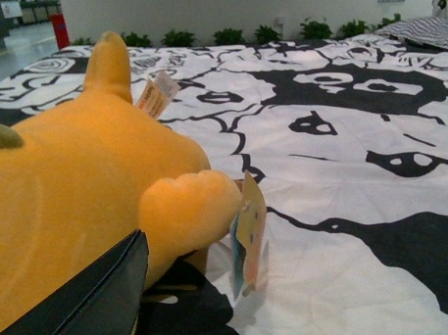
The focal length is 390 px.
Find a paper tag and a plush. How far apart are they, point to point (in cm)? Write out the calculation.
Paper tag: pixel (248, 230), depth ≈ 24.5 cm
Plush: pixel (67, 202), depth ≈ 15.7 cm
Gap in the image plane ≈ 7.4 cm
Depth gap = 24.5 - 15.7 = 8.8 cm
Distance = sqrt(gap in the image plane^2 + depth gap^2) = sqrt(7.4^2 + 8.8^2) = 11.5 cm
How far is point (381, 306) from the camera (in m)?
0.230
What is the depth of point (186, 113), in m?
0.630
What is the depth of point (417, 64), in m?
0.899
